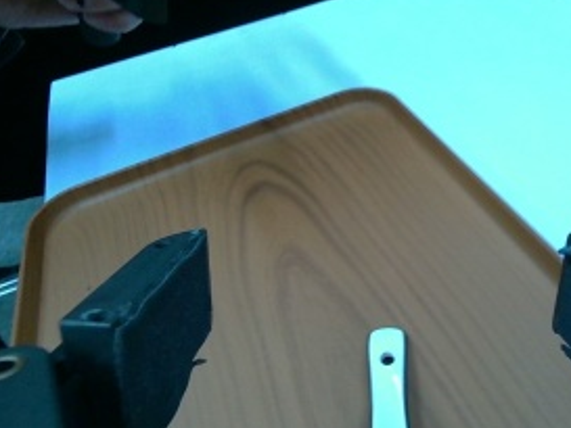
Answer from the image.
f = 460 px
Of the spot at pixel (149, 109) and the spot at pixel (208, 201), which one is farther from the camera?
the spot at pixel (149, 109)
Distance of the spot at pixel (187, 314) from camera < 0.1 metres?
yes
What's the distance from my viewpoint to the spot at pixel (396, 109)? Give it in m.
about 0.330 metres
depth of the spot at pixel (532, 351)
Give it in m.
about 0.189 metres
